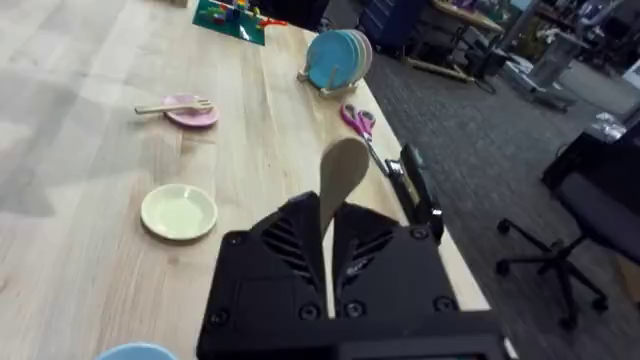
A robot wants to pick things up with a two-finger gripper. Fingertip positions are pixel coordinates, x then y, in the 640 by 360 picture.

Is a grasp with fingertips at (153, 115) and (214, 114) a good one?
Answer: No

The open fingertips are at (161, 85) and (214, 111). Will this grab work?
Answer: No

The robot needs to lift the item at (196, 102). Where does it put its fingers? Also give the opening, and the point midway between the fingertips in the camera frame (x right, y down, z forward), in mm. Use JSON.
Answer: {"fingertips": [[158, 101], [212, 129]], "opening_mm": 90, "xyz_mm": [-204, -88, 538]}

